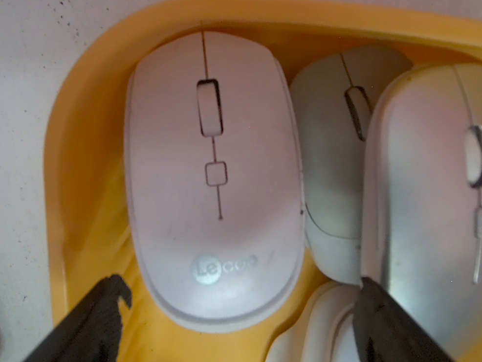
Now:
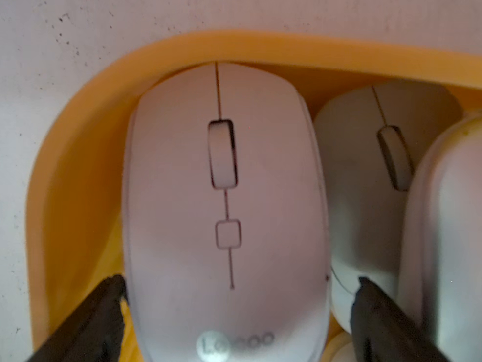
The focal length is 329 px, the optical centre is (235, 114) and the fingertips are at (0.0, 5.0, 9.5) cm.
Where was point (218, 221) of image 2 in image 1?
[207, 163]
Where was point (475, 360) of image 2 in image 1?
[422, 267]
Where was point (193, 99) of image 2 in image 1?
[183, 62]
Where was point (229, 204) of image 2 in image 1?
[216, 149]
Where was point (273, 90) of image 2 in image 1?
[253, 54]
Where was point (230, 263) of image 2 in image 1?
[218, 198]
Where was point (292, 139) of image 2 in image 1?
[269, 93]
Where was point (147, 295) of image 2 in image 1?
[148, 227]
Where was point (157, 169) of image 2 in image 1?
[153, 120]
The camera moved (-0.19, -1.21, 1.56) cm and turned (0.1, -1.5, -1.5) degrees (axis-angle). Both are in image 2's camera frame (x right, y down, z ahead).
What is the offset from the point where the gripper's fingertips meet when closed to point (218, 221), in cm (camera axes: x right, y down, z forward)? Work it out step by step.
Same point in image 1: (207, 163)
Lens distortion: small
With the camera's turn undone = (207, 163) rotated by (-0.1, 1.5, 1.5) degrees = (214, 163)
Shift in y = 163 - 221 = -58 px
Pixels from centre = 163 - 114 = 49 px
Depth = (focal length * move down - pixels from centre * move ahead) / shift = (329 * (-1.21) - 49 * 1.56) / (-58) = (-398.09 - 76.44) / (-58) = -474.53 / (-58) = 8.2 cm
Right of the camera: about -0.4 cm
Down from the camera: about 2.5 cm
Offset = (right, down, depth) - fingertips = (-0.4, 2.5, 8.2) - (0.0, 5.0, 9.5) = (-0.4, -2.5, -1.3) cm
Would closing now pinch that exact spot? no
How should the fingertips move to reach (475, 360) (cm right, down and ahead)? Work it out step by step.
Same point in image 1: (422, 267)
Lens distortion: small
With the camera's turn undone = (422, 267) rotated by (-0.1, 1.5, 1.5) degrees = (430, 275)
Shift in y = 275 - 360 = -85 px
Pixels from centre = 275 - 114 = 161 px
Depth = (focal length * move down - pixels from centre * move ahead) / shift = (329 * (-1.21) - 161 * 1.56) / (-85) = (-398.09 - 251.16) / (-85) = -649.25 / (-85) = 7.6 cm
Right of the camera: about 5.6 cm
Down from the camera: about 5.4 cm
Offset = (right, down, depth) - fingertips = (5.6, 5.4, 7.6) - (0.0, 5.0, 9.5) = (5.6, 0.4, -1.9) cm
Would closing now pinch that exact spot? no
